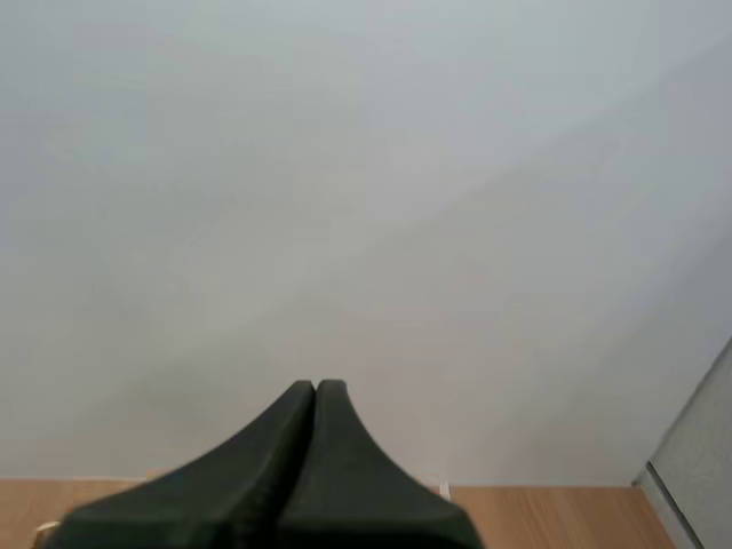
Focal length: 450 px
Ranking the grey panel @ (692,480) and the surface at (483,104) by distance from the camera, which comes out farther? the grey panel @ (692,480)
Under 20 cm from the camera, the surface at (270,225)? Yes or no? no
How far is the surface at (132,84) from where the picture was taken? around 30.0 cm
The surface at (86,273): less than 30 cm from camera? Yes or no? no
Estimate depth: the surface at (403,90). around 30.9 cm
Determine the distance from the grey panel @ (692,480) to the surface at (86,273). around 67.6 cm
